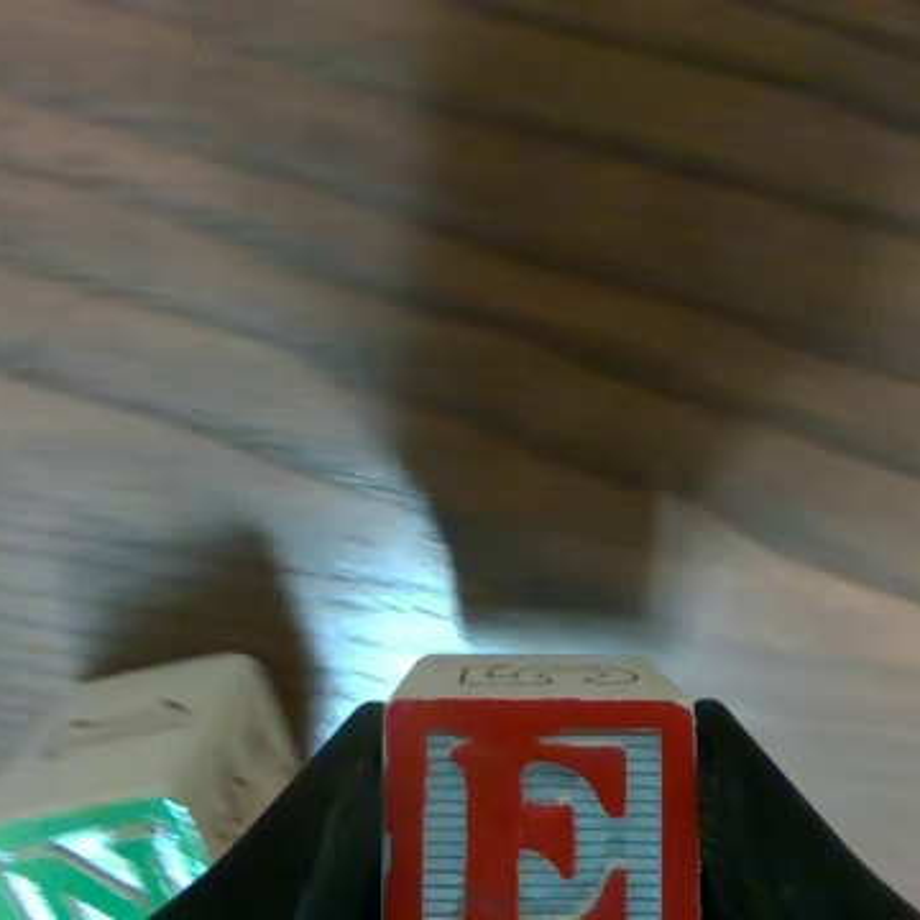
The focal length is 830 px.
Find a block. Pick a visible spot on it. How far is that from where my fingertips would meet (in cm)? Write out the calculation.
Where the fingertips would meet: pixel (516, 754), depth ≈ 9.5 cm
Block: pixel (537, 742), depth ≈ 7.5 cm
Forward = object depth − fingertip depth = 7.5 − 9.5 = -2.0 cm
Right of the fingertips ≈ 0.2 cm
Down from the fingertips ≈ -0.8 cm
Total distance = √(forward² + right² + down²) = √((-2.0)² + 0.2² + (-0.8)²) = 2.2 cm
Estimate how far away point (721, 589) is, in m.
0.12
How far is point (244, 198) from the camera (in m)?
0.10
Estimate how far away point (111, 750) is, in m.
0.11
